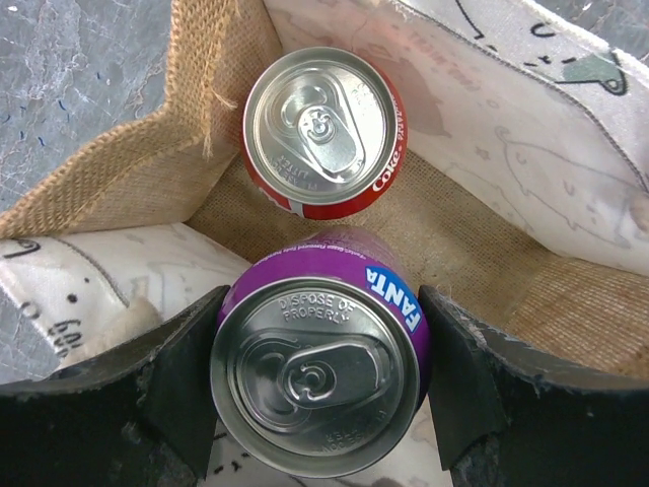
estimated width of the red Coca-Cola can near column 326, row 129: 0.058 meters
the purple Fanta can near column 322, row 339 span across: 0.059 meters
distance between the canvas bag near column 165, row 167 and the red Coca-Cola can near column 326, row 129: 0.061 meters
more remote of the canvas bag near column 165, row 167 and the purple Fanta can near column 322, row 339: the canvas bag
